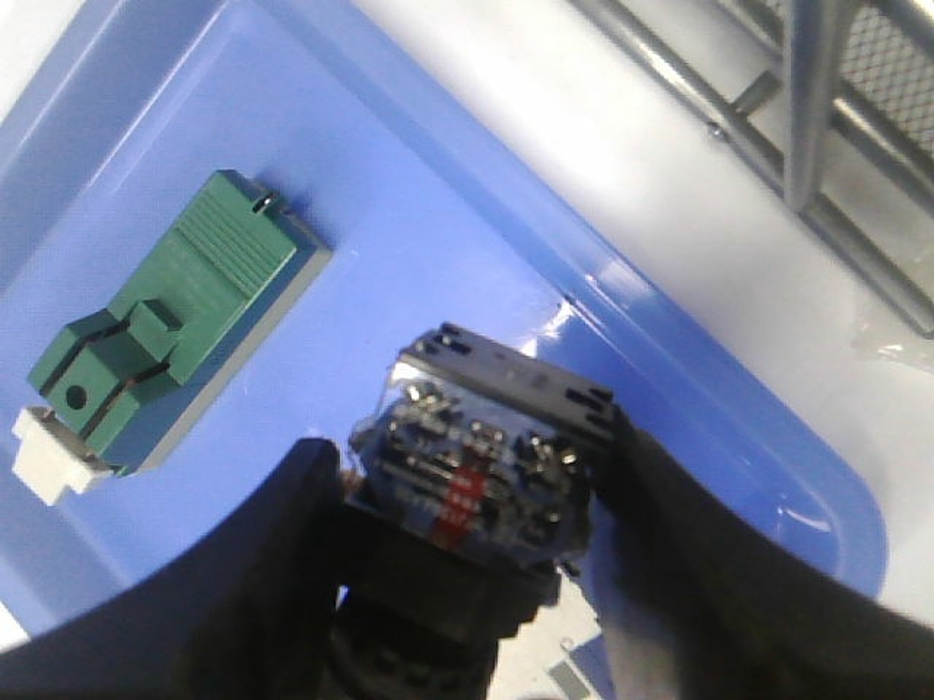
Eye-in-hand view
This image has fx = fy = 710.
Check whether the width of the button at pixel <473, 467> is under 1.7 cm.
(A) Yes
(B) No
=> (B) No
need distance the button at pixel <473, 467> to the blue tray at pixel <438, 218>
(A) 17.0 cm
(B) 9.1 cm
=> (A) 17.0 cm
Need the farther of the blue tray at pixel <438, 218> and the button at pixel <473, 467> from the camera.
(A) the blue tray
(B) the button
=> (A) the blue tray
